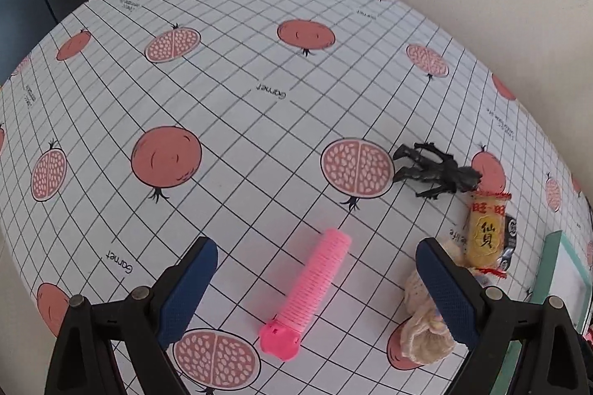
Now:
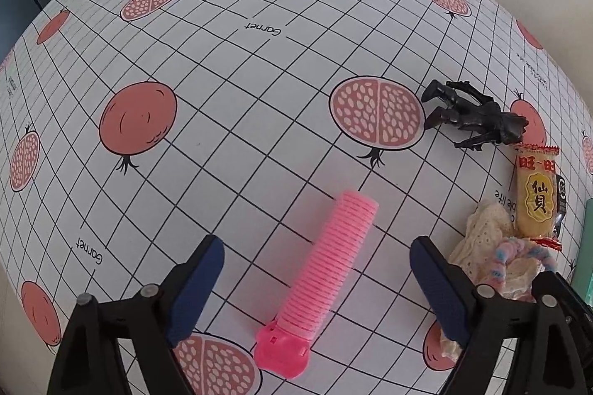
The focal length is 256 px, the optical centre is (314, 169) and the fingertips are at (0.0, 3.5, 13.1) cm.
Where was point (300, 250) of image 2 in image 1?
[294, 269]
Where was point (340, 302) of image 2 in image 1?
[322, 308]
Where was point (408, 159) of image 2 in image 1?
[378, 205]
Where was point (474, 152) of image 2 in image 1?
[432, 200]
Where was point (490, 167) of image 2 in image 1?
[447, 211]
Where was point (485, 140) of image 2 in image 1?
[442, 190]
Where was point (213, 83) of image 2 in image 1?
[231, 137]
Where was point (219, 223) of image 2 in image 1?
[235, 247]
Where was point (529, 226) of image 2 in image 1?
[476, 258]
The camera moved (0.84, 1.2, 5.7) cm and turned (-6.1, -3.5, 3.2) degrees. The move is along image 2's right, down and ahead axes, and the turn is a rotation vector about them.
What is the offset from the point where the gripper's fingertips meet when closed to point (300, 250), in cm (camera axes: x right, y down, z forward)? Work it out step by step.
In image 1: (294, 269)
Lens distortion: small
With the camera's turn undone = (294, 269) rotated by (6.1, 3.5, -3.2) degrees = (315, 239)
Parallax in x = 315 − 300 = 15 px
Pixels from centre = 315 − 314 = 1 px
Depth = (focal length × move right − pixels from centre × move ahead) / parallax = (256 × 0.84 − 1 × 5.7) / 15 = (215.04 − 5.7) / 15 = 209.34 / 15 = 14.0 cm
Right of the camera = (x − centre x) × depth / focal length = (300 − 314) × 14.0 / 256 = -0.8 cm
Down from the camera = (y − centre y) × depth / focal length = (250 − 169) × 14.0 / 256 = 4.4 cm
Offset = (right, down, depth) − fingertips = (-0.8, 4.4, 14.0) − (0.0, 3.5, 13.1) = (-0.8, 0.9, 0.9) cm
Is that point where the fingertips would close? maybe
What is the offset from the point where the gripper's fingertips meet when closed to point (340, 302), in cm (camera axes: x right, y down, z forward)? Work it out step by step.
In image 1: (322, 308)
Lens distortion: too large to triangulate
Depth by eye ≈ 13.8 cm
Right of the camera ≈ 1.5 cm
Down from the camera ≈ 8.0 cm
Offset = (right, down, depth) − fingertips = (1.5, 8.0, 13.8) − (0.0, 3.5, 13.1) = (1.5, 4.5, 0.7) cm
Is that point where the fingertips would close? no
